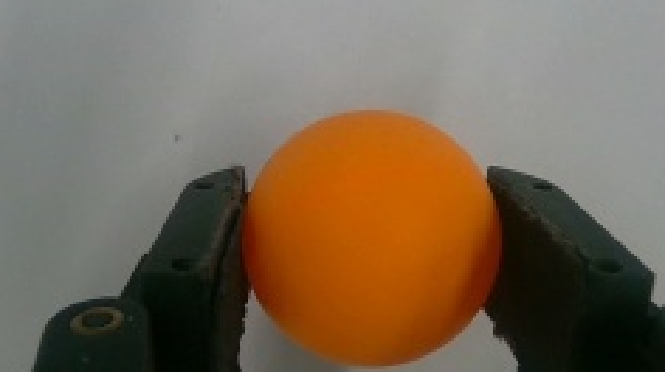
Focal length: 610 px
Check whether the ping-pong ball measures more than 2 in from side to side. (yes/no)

no

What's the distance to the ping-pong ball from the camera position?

3.0 in

